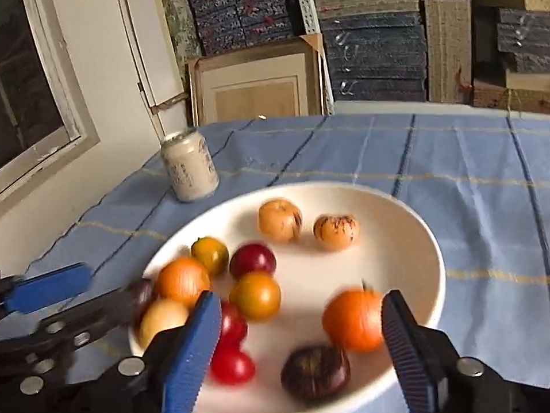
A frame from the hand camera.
[INFO] the white can @ column 185, row 152 grasp width (meters): 0.06
[INFO] closer one (the blue cloth @ column 511, row 197, the white can @ column 185, row 152): blue cloth
[INFO] physical length of the white can @ column 185, row 152 (meters): 0.09
[INFO] measured depth of the plate @ column 396, row 253 (meters): 0.29
